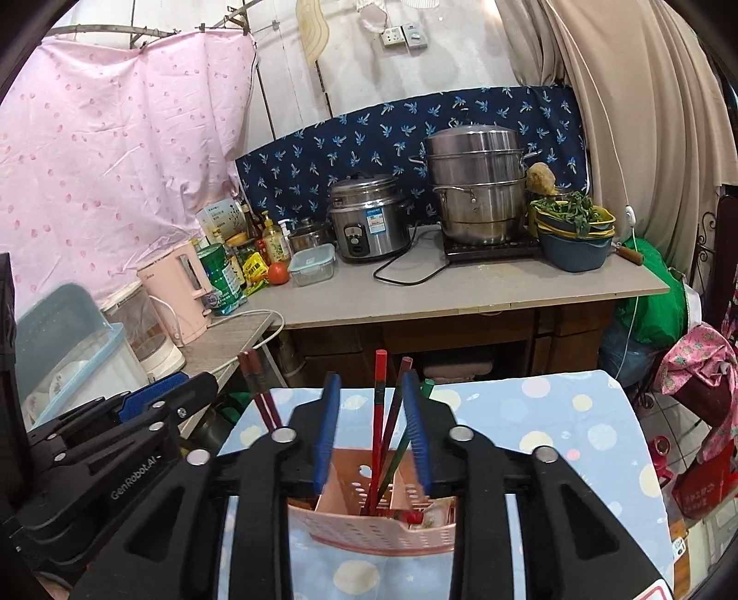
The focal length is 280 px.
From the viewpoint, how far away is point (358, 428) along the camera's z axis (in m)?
0.416

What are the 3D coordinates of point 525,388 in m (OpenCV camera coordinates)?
(0.244, 0.123, 0.393)

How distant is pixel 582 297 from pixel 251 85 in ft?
4.931

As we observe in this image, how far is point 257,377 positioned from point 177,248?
1.925ft

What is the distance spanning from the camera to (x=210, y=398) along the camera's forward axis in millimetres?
146

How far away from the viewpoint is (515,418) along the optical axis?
35.2 cm

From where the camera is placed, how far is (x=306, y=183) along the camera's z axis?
1093 mm

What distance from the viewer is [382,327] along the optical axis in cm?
75.7

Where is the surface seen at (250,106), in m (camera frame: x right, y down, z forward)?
(-0.565, -0.952, 1.001)

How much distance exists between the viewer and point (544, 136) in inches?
29.67

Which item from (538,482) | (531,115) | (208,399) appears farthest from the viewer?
(531,115)

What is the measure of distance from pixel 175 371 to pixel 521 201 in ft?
3.217

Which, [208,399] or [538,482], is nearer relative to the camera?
[538,482]

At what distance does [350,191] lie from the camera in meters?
0.810

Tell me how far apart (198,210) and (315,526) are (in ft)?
3.774

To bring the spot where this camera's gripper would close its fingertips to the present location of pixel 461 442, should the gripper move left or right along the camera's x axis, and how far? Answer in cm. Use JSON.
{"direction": "right", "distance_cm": 2.4}

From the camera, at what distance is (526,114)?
75.6 cm

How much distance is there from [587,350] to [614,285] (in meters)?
0.287

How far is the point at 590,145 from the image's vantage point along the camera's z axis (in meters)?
0.657

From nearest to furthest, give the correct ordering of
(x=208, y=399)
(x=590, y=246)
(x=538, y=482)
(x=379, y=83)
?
(x=538, y=482), (x=208, y=399), (x=590, y=246), (x=379, y=83)

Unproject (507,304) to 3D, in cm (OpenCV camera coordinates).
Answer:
(29.1, -1.2, 56.1)

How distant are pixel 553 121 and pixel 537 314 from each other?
716 millimetres

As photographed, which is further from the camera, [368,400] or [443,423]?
[368,400]

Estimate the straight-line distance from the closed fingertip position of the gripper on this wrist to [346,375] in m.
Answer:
0.814

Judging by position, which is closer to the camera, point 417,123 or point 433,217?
point 417,123

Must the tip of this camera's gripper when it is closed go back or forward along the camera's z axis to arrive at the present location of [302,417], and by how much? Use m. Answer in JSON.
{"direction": "back", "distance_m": 0.041}

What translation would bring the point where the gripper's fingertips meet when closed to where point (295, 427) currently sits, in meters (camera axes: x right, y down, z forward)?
(-0.025, 0.001, -0.045)
